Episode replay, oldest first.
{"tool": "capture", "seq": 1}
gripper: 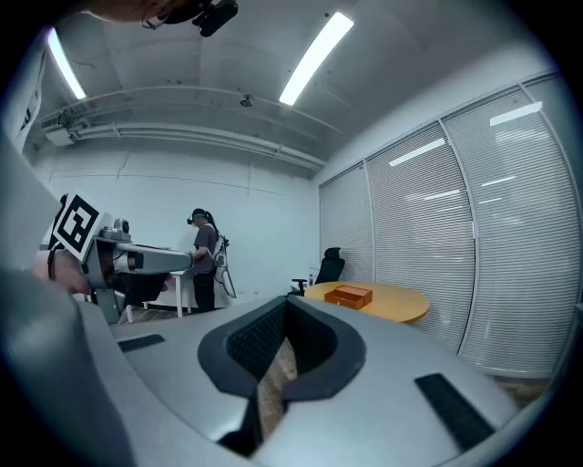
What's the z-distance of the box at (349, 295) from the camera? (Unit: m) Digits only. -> 0.88
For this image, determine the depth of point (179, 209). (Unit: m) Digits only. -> 1.89
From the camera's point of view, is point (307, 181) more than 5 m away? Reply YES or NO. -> NO.
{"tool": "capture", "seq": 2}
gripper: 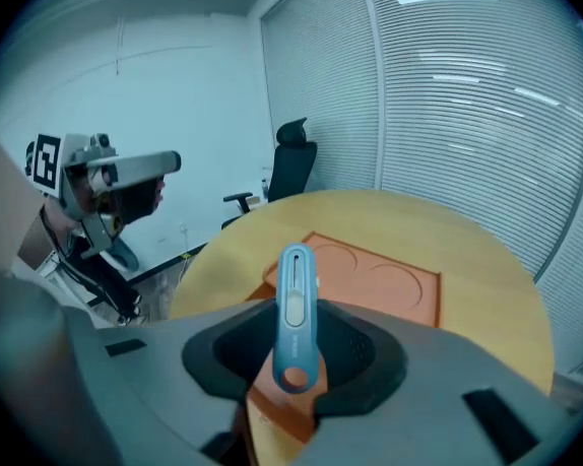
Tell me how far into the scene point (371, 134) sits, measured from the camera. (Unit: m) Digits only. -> 0.73
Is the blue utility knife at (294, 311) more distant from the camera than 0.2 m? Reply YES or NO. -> NO.
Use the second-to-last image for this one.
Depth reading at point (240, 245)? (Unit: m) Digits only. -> 2.27
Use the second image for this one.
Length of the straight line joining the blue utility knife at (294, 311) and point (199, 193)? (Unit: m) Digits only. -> 1.78
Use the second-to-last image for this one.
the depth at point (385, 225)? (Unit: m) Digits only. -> 1.46
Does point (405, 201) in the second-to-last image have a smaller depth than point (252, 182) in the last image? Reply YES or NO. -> YES.
